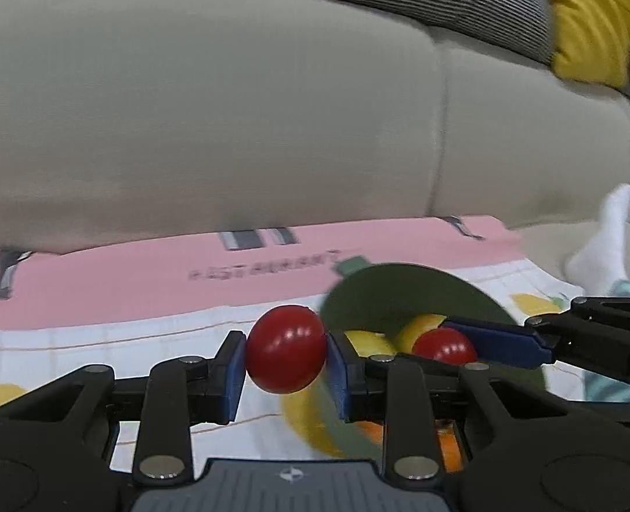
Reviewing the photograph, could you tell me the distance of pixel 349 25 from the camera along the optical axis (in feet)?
1.632

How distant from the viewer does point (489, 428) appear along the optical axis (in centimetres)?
7.2

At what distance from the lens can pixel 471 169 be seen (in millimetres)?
629

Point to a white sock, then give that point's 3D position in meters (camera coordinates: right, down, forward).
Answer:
(608, 240), at (0.467, -0.019, 0.574)

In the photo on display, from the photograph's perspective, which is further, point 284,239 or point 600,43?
point 600,43

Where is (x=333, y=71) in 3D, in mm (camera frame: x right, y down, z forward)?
(24, -223, 492)

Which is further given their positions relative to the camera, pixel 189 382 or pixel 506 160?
pixel 506 160

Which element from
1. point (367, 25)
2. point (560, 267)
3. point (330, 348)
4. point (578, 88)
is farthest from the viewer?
point (578, 88)

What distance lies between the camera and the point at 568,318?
0.150 metres

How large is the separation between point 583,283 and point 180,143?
0.591 meters

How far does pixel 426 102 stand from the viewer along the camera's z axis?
0.564m

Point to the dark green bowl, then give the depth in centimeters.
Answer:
(405, 286), 38.0 centimeters

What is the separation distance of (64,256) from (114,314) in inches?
4.04

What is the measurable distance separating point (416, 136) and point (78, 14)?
454 mm

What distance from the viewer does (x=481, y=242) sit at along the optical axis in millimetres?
582

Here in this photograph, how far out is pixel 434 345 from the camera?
164mm

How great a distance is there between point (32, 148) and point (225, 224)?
0.238m

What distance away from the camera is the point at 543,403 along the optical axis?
0.253 ft

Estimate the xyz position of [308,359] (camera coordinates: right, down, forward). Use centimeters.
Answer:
(-0.2, 3.3, 13.8)

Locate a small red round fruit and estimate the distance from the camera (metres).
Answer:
(286, 357), 0.136 metres
